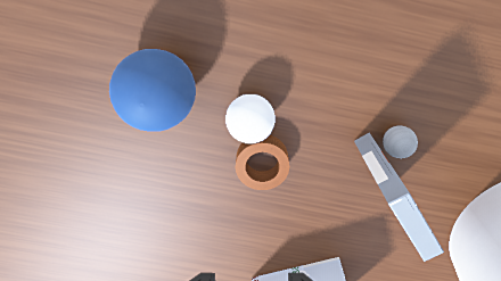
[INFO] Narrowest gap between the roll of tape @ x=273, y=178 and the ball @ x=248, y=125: 0.2 in
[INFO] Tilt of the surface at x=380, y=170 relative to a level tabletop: 90°
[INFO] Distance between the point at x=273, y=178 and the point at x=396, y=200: 4.7 in
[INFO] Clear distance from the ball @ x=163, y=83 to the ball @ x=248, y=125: 1.2 in
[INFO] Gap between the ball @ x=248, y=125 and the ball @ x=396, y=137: 4.1 in
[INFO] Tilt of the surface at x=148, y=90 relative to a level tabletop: 21°
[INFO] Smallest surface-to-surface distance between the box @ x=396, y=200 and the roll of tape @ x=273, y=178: 2.6 in
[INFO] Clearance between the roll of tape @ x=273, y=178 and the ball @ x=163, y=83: 2.4 in
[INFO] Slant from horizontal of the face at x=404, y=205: 0°
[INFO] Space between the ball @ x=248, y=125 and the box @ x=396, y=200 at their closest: 3.3 in
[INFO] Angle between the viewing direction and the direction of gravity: 27°
